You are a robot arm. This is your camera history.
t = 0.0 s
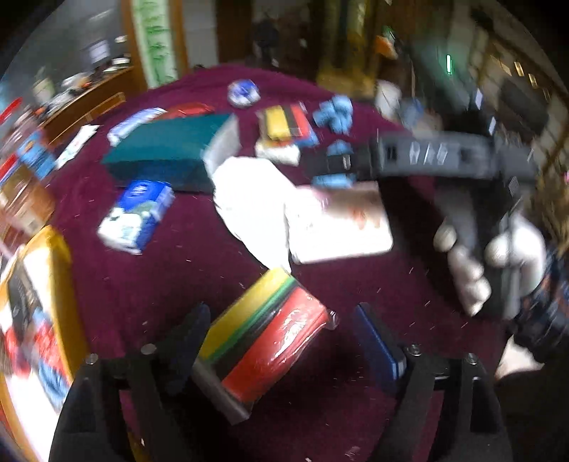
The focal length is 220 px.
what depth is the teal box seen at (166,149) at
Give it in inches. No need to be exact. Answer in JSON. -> {"estimate_in": 7}
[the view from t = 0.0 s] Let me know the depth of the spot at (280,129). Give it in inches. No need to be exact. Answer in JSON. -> {"estimate_in": 9}
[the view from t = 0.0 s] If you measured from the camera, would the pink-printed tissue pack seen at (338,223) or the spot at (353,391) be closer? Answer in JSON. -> {"estimate": "spot at (353,391)"}
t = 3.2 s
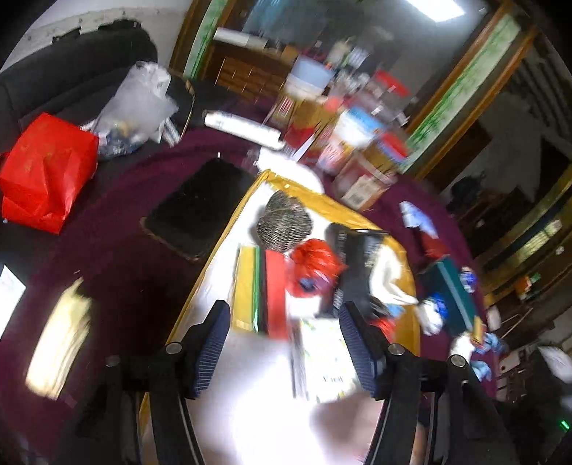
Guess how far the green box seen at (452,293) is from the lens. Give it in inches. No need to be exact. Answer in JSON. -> {"estimate_in": 12}
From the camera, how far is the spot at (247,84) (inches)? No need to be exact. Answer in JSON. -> {"estimate_in": 41}
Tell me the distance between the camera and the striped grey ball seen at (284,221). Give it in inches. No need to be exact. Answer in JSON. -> {"estimate_in": 8}
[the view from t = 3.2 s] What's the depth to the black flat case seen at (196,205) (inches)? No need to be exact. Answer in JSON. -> {"estimate_in": 9}
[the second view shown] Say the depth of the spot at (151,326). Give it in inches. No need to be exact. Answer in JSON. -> {"estimate_in": 6}
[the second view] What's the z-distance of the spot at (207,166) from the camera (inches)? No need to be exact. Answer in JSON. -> {"estimate_in": 11}
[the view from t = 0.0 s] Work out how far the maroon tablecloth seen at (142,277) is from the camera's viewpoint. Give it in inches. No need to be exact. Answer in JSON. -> {"estimate_in": 6}
